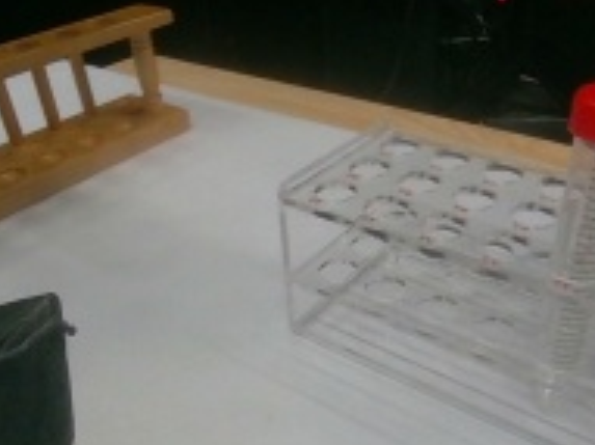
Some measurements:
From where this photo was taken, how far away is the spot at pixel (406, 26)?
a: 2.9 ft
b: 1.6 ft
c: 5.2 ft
c: 5.2 ft
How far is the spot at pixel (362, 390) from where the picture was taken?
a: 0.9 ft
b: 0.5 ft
a: 0.9 ft
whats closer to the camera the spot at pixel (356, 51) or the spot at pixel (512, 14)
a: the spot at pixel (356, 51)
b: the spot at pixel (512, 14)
a: the spot at pixel (356, 51)
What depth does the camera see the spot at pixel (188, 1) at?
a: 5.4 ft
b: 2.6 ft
a: 5.4 ft
